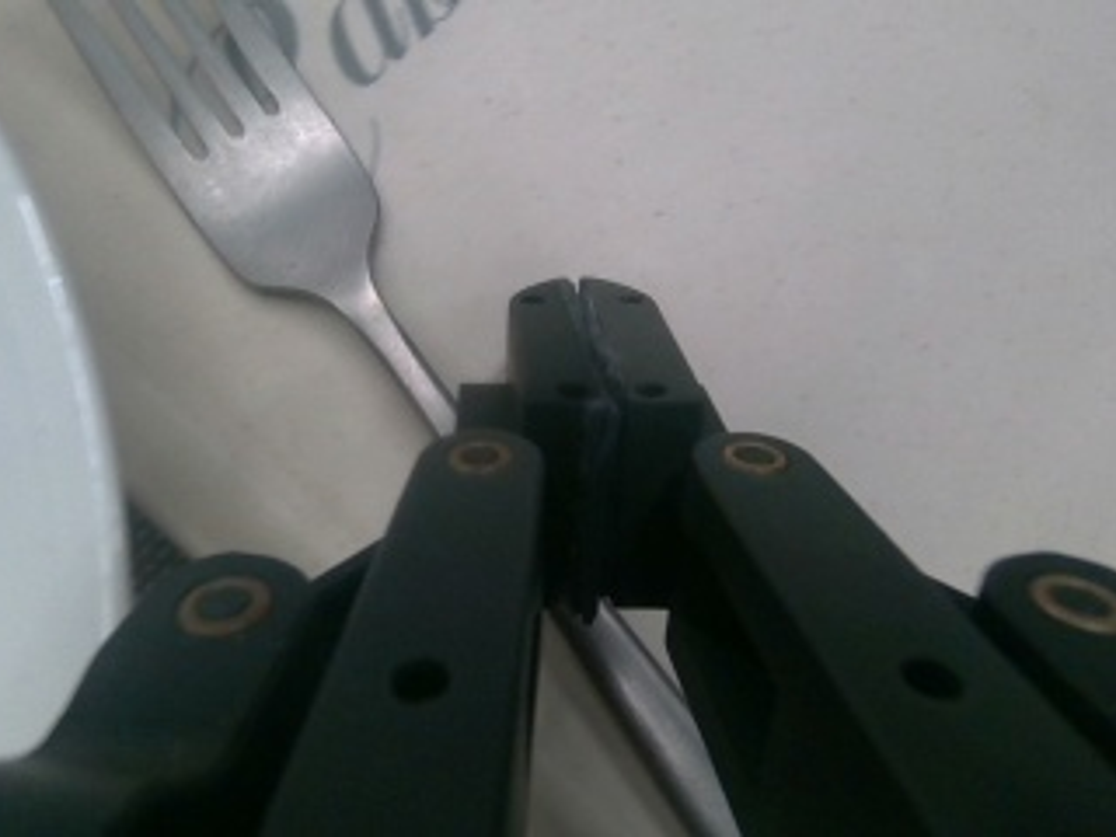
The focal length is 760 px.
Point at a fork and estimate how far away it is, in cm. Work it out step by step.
Pixel: (252, 158)
Endpoints: (213, 242), (347, 148)
Size in the image = sqrt((347 - 213)^2 + (242 - 148)^2) = 164 px
Physical size ≈ 2.3 cm
Distance from the camera = focal length * physical size / size in the image = 760 * 2.3 / 164 = 10.7 cm
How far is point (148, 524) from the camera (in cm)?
10.2
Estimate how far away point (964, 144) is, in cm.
12.2
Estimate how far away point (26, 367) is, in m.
0.072
